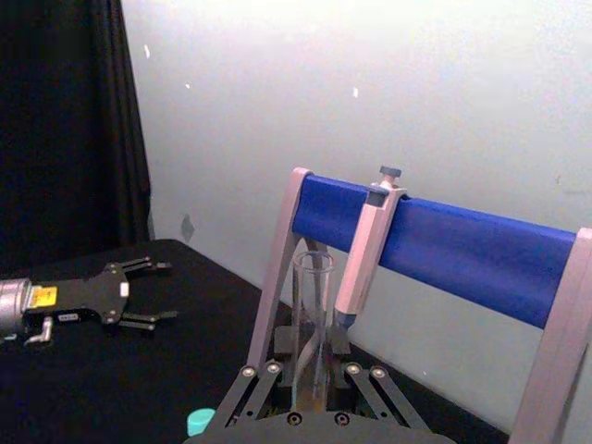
Which of the spot at (252,224) and the spot at (455,394) is the camera farther from?
spot at (252,224)
Can you tell how far the spot at (523,265) is from the camera? Use centimeters. Leave out the unit.
25.4
Would you say the spot at (320,203) is behind the spot at (102,238), depth-wise, from the camera's view? Reply YES or NO.
NO
I need the depth offset of the spot at (19,89) relative to the spot at (434,376), please. Use centimeters. Leave out the unit.
32.6
How far does the spot at (102,238) sit from the spot at (252,224)? Use centimeters. Leave out the unit.
53.4
